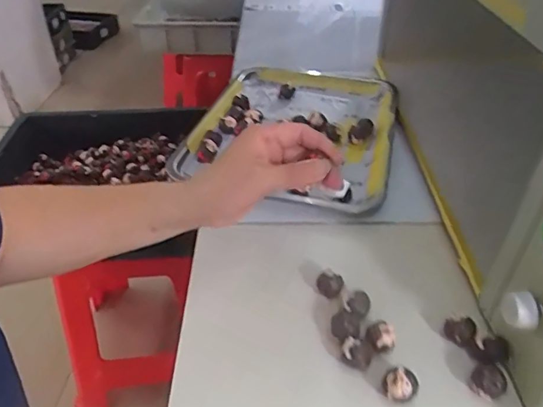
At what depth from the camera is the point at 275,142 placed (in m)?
0.372

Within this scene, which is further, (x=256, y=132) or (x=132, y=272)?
(x=132, y=272)

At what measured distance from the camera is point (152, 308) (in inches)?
55.31

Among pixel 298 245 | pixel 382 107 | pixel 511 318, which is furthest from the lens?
pixel 382 107

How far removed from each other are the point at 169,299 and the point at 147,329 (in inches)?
4.32

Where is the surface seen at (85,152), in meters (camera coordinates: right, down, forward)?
(-0.415, -0.114, 1.042)

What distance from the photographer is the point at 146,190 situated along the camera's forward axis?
38.0 cm

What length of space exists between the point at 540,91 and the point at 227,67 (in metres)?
1.436

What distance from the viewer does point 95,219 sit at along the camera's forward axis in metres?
0.385

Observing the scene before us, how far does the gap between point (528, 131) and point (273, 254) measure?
49.4 centimetres

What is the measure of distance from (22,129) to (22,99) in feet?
4.188

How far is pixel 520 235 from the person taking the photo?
1.231ft

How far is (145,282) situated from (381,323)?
1.146 meters

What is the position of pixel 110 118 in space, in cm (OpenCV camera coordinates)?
(-39.4, -20.7, 113.4)

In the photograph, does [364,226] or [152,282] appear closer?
[364,226]

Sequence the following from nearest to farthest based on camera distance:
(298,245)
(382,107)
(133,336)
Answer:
(298,245), (382,107), (133,336)

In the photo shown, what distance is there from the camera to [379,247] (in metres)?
0.495

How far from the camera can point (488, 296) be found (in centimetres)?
41.4

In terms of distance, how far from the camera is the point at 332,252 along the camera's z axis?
48.9cm

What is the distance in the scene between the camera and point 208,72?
6.592ft

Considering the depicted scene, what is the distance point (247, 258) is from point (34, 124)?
93.0 cm

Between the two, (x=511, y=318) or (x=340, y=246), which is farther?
(x=340, y=246)

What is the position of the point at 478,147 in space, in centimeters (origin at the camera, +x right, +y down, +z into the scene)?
(37.4, -10.1, 84.6)
